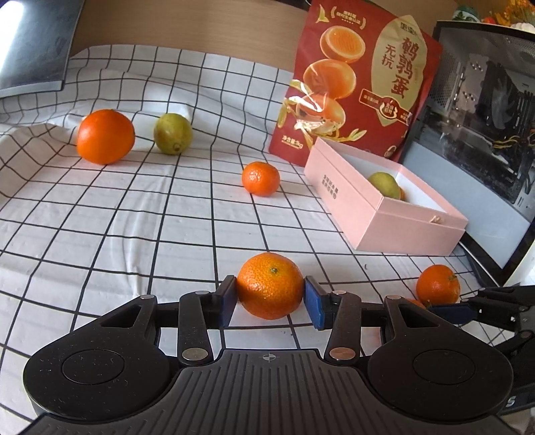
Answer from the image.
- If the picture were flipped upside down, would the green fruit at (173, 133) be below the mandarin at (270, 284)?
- yes
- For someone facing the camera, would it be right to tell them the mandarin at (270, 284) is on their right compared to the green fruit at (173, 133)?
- no
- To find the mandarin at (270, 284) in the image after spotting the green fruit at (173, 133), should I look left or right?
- right
